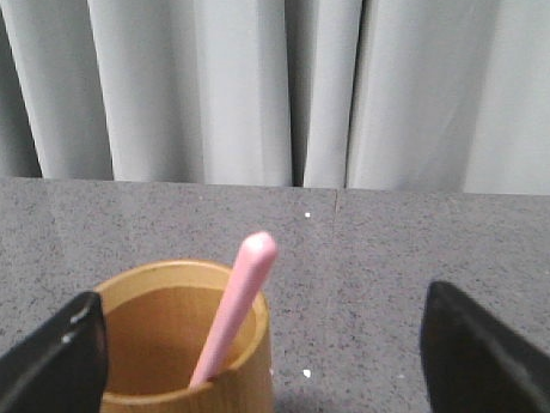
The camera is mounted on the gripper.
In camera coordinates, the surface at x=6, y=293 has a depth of 46cm.
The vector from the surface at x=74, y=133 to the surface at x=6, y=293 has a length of 21cm.
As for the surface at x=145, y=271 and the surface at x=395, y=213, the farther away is the surface at x=395, y=213.
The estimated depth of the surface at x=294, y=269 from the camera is 47cm.
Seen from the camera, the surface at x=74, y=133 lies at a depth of 62cm.
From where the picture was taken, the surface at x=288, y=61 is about 55cm away.
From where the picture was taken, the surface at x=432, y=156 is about 58cm away.
